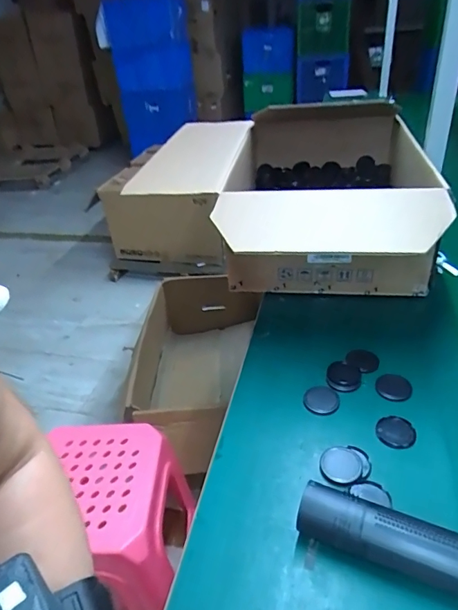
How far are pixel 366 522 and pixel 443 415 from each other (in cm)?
22.9

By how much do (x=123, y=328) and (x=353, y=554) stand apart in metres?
1.724

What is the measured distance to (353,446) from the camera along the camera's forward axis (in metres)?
0.573

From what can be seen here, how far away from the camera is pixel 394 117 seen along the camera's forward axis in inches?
46.75

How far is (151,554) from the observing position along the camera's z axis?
810mm

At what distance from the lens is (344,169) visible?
1.235m

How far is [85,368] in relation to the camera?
186.7cm

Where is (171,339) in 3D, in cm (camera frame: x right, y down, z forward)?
(-23.2, 14.2, 176.4)

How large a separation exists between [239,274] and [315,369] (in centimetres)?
30.1

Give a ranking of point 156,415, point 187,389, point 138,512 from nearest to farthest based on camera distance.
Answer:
point 138,512 → point 156,415 → point 187,389

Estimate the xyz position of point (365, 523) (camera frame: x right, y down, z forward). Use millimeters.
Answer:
(139, 222, 442)

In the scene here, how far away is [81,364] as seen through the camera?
6.289ft

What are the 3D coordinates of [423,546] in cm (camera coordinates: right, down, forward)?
(18.7, 23.3, 42.0)

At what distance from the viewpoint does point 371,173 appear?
1.251m

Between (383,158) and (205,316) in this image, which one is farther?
(205,316)

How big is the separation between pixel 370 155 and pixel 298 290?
539mm

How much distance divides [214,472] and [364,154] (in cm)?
96.6

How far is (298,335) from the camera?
0.778 meters

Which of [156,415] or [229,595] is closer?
[229,595]

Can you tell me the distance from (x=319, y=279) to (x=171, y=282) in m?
0.980

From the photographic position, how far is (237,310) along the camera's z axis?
1.678 m

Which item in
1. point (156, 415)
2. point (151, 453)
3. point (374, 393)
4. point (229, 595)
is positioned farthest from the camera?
point (156, 415)
